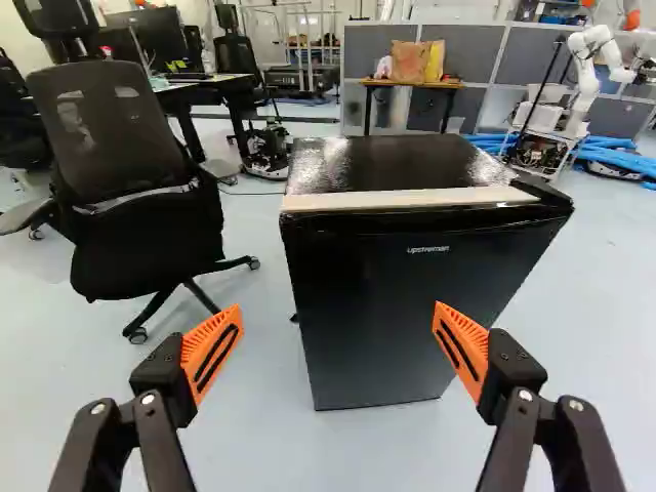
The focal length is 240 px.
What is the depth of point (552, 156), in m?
2.258
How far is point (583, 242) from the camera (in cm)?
165.4
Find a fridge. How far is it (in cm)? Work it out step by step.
Pixel: (410, 262)
Edge pixels: (291, 276), (535, 263)
Apparent span = √((535 - 291)² + (276 - 263)²) = 244 px
Physical span ≈ 44.5 cm
Distance from the camera = focal length · physical span / apparent span = 240 · 44.5 / 244 = 43.8 cm
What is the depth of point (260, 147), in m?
2.523
